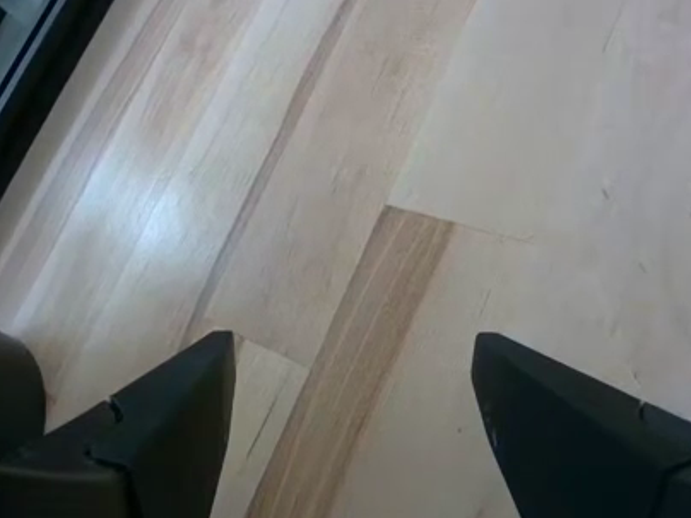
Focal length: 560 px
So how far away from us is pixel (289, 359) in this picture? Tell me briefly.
I'd say 160 millimetres.

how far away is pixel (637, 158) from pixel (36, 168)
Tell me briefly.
~238 millimetres

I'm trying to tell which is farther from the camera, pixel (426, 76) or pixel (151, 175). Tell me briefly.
Farther: pixel (151, 175)

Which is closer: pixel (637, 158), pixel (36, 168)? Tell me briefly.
Pretty sure it's pixel (637, 158).

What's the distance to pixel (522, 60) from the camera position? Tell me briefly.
About 166 millimetres.

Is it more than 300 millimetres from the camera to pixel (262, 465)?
no

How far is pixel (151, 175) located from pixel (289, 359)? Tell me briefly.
That's roughly 100 millimetres.

